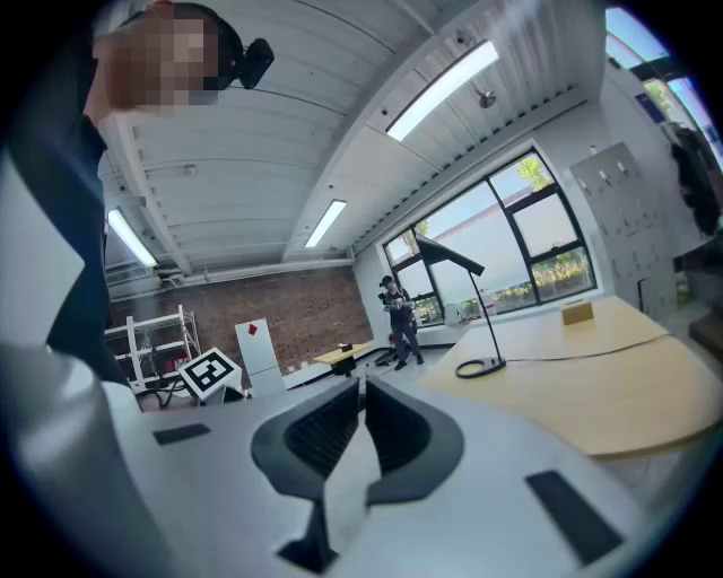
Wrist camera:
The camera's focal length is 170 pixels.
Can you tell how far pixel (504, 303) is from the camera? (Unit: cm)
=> About 230.2 centimetres
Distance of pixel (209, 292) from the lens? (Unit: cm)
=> About 265.3 centimetres
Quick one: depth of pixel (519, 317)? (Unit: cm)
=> About 195.8 centimetres
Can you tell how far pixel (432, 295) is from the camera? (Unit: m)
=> About 3.351 metres
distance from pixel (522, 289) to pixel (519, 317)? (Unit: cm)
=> About 45.8 centimetres
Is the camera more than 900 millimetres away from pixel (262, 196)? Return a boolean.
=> True
